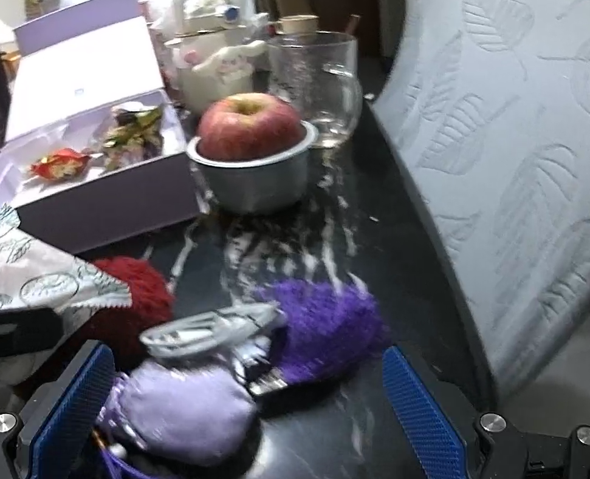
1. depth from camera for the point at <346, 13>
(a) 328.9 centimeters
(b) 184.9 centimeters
a
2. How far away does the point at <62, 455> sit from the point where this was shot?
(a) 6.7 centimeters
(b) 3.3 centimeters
a
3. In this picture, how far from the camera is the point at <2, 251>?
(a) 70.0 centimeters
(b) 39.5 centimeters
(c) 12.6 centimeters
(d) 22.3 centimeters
c
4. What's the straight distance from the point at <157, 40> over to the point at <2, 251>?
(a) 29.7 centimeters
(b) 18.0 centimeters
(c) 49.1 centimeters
c
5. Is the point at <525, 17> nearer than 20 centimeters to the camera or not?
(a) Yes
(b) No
b
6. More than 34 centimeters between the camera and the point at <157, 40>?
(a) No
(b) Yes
b
